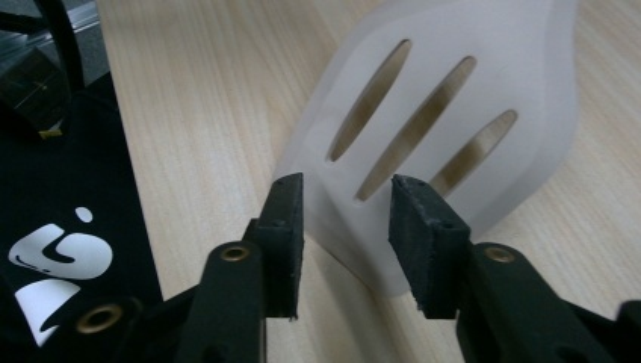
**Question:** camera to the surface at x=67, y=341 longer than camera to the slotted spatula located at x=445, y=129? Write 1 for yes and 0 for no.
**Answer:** 0

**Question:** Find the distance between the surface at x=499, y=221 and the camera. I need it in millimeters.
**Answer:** 116 mm.

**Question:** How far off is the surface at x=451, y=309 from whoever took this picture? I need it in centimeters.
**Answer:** 7.3 cm.

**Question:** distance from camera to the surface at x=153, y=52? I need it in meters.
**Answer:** 0.165 m.

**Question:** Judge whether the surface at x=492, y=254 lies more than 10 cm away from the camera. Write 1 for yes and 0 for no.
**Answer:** 0

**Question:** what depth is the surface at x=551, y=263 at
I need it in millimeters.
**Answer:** 112 mm.

